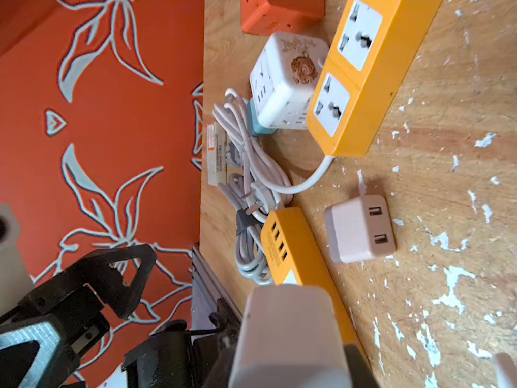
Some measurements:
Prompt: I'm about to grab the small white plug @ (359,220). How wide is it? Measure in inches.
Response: 1.9 inches

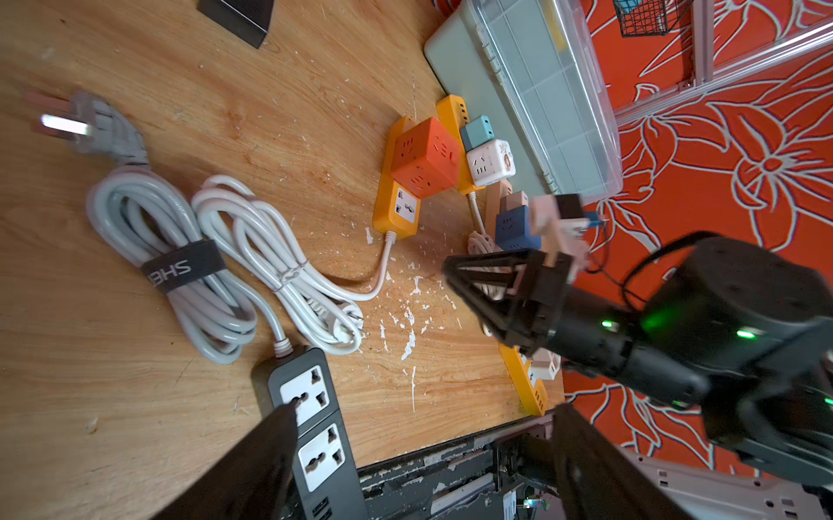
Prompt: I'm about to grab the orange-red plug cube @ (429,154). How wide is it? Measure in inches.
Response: 3.5 inches

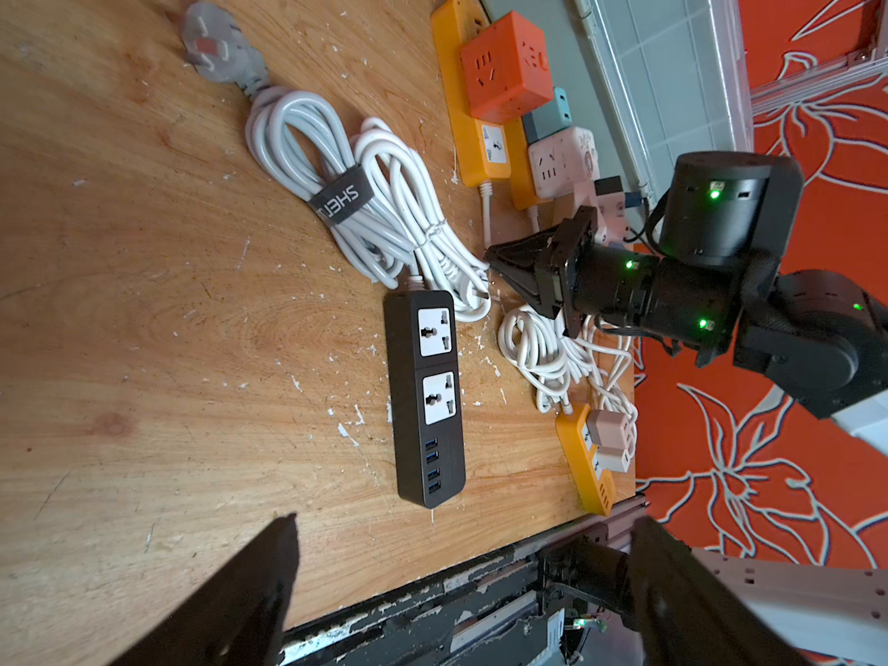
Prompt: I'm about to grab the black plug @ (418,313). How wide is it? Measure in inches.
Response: 2.2 inches

